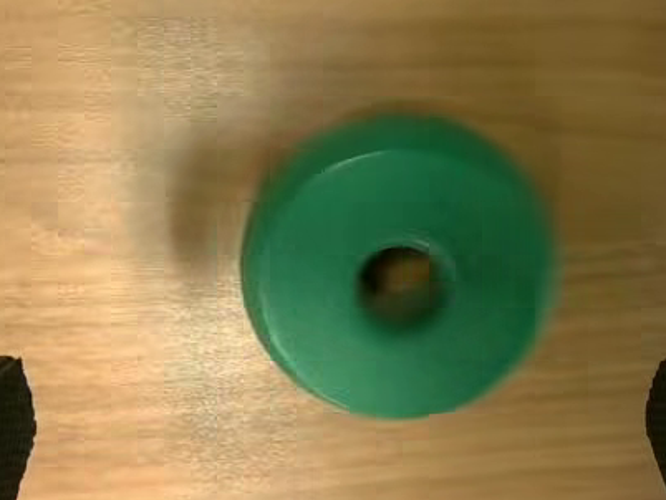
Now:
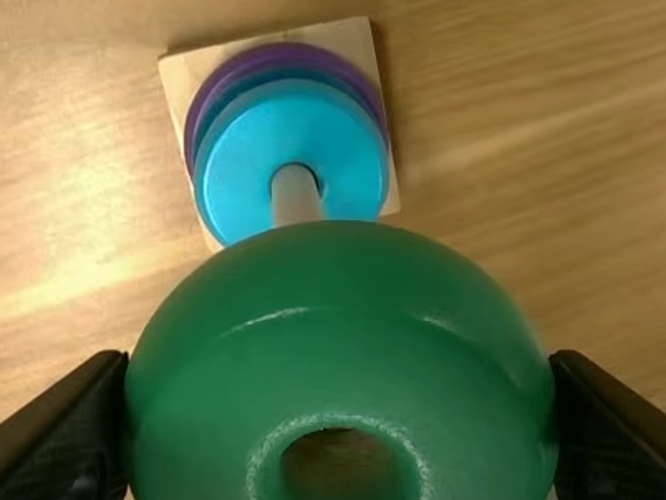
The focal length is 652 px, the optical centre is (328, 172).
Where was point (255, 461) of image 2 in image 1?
moved
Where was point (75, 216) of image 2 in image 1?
out of view
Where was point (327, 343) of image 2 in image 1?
moved
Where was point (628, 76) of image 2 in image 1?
out of view
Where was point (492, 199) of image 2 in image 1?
out of view
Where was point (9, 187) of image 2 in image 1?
out of view
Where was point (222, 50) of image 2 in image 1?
out of view
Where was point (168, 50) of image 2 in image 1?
out of view
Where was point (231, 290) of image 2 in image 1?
on the gripper
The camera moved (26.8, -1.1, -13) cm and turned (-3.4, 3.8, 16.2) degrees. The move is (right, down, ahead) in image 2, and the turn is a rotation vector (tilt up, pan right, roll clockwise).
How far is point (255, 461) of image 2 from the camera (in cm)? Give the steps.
In image 1: it moved, so can't triangulate
Depth by eye: about 7.7 cm
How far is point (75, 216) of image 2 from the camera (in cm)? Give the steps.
In image 1: out of view, so can't triangulate
Depth by eye: about 28.1 cm
